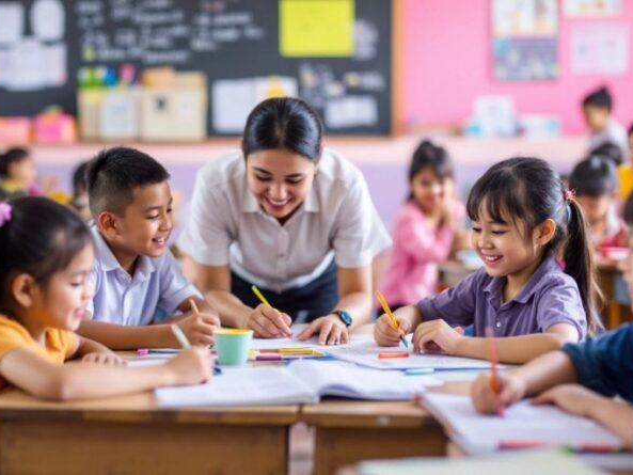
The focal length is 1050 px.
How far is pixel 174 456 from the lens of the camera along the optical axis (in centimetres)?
157

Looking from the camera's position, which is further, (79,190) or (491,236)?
(79,190)

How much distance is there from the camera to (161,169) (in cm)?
244

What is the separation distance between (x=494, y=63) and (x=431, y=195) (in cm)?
214

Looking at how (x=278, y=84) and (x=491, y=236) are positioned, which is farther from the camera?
(x=278, y=84)

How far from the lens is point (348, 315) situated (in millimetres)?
2393

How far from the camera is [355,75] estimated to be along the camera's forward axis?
637 cm

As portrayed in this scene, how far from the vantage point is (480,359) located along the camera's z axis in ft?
6.46

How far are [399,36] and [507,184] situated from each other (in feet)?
14.0

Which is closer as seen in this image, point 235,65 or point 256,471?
point 256,471

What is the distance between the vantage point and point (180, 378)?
66.2 inches

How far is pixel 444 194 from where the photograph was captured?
15.0 feet

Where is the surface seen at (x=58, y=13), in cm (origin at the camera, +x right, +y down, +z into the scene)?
(-157, -137, 634)

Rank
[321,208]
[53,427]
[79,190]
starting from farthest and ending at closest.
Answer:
1. [79,190]
2. [321,208]
3. [53,427]

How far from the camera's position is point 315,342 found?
7.28 feet

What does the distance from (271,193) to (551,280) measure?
0.71 m

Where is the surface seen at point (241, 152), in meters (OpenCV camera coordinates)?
(-0.20, -0.22, 2.74)

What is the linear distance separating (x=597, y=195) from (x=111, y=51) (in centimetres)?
328

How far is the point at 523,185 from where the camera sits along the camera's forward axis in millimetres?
2213

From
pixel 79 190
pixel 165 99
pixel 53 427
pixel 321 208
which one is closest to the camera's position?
pixel 53 427

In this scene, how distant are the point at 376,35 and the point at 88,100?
178 centimetres

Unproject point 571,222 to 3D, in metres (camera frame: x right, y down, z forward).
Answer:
(0.55, -0.03, 2.29)

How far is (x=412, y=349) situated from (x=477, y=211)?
358 mm
